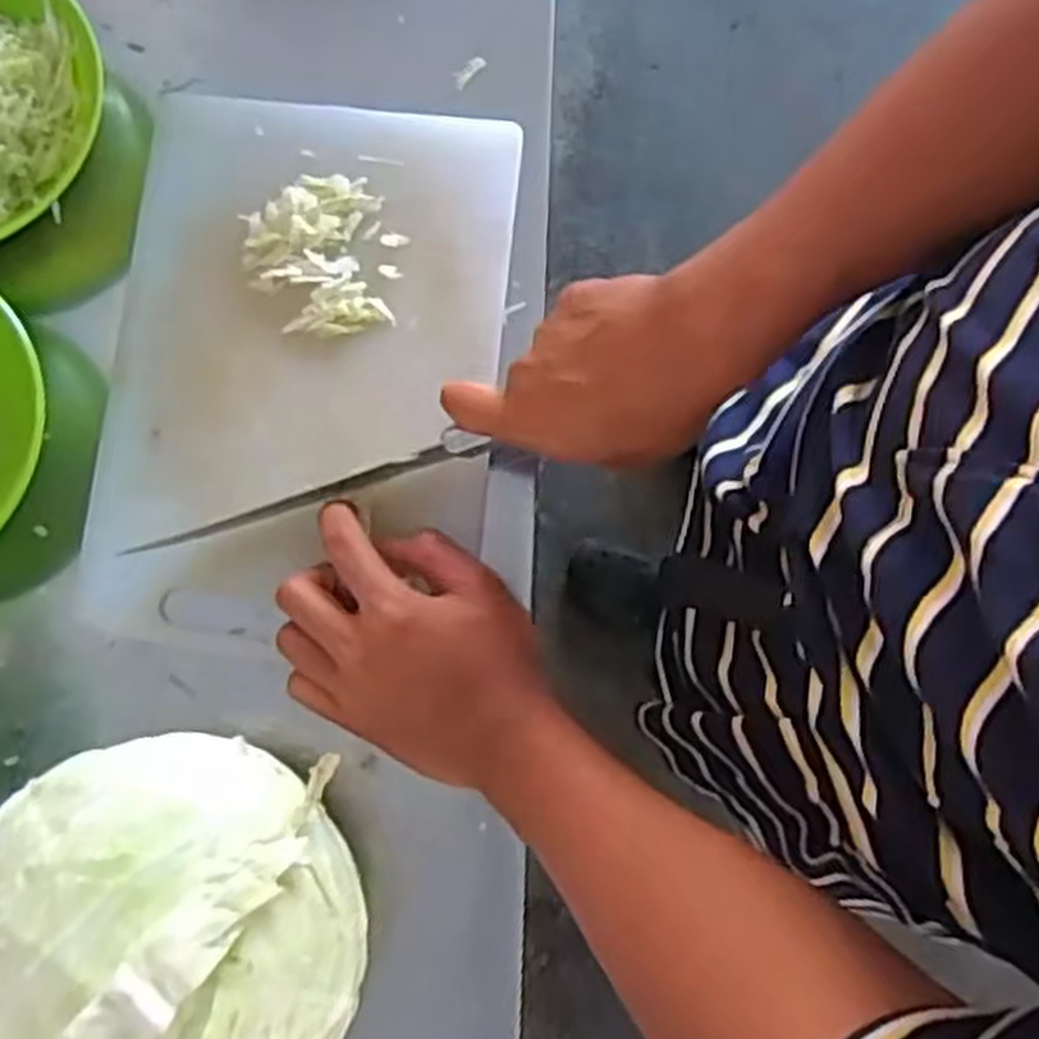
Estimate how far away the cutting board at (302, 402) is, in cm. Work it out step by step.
Edges: (324, 106), (267, 652)
Physical span ≈ 29.6 cm
Apparent span = √((324 − 267)² + (652 − 106)²) = 549 px
Focal length ≈ 1020 px
Distance = focal length × physical span / apparent span = 1020 × 29.6 / 549 = 55.0 cm
